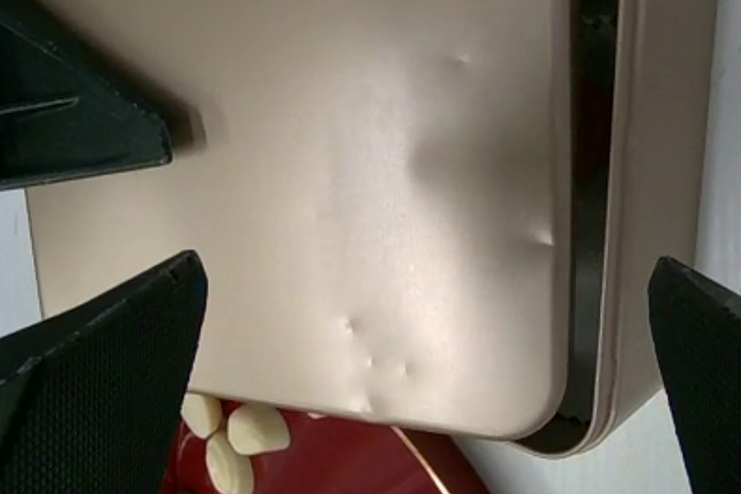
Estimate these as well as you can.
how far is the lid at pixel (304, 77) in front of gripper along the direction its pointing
6.7 cm
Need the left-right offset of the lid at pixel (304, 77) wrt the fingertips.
3.3 cm to the left
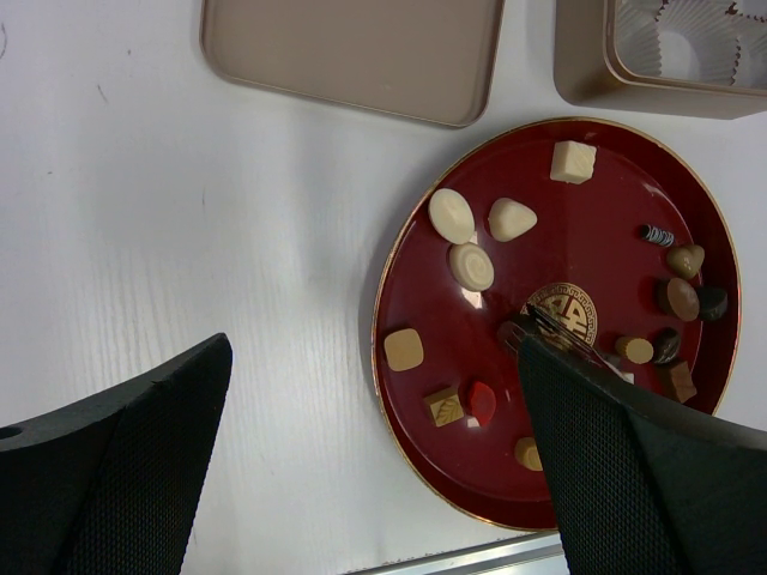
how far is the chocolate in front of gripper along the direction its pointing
15.4 cm
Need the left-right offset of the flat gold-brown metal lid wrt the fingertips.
1.4 cm to the left
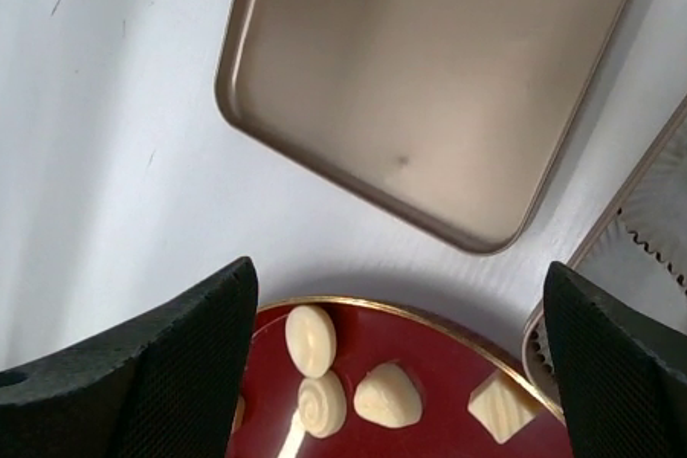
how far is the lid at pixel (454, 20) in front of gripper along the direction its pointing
15.0 cm
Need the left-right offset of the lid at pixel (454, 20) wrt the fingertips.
2.2 cm to the right
